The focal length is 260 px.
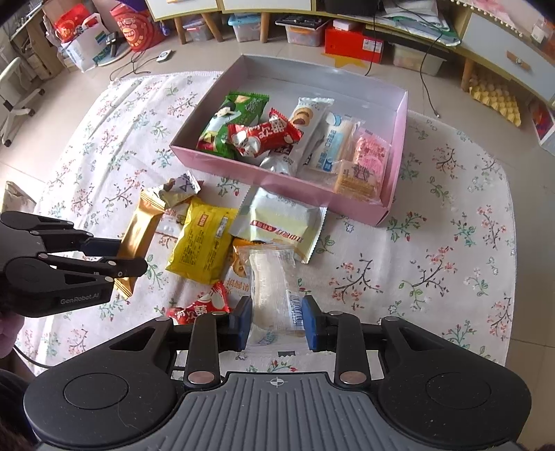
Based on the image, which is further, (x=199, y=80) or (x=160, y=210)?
(x=199, y=80)

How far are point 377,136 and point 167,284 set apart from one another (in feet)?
0.97

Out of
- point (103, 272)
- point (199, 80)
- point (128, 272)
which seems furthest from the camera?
point (199, 80)

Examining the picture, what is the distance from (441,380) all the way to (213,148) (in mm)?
286

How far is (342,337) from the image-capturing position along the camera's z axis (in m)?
0.08

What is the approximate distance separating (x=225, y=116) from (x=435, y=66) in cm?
97.0

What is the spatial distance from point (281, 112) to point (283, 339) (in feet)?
1.00

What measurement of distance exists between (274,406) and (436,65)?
1.15 m

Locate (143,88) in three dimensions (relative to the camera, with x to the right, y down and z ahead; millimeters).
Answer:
(-258, -289, 387)

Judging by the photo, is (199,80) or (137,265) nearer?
(137,265)

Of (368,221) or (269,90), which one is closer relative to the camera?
(368,221)

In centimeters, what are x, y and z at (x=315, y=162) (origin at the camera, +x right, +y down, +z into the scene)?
(4.1, -8.6, 27.8)

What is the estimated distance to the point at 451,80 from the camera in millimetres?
755

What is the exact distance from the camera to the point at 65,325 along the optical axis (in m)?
0.26

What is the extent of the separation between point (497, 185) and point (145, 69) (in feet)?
4.62

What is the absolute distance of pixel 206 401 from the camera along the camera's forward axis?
0.158ft

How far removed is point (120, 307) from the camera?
260 millimetres

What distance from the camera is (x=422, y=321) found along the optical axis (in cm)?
23.1

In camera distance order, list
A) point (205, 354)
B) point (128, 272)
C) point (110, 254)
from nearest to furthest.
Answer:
1. point (205, 354)
2. point (128, 272)
3. point (110, 254)

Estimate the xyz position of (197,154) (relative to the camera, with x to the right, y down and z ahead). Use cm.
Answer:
(-8.9, -9.3, 26.6)

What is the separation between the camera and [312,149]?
0.919 ft

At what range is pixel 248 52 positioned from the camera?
0.89m

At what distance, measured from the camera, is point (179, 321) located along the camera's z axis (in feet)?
0.74
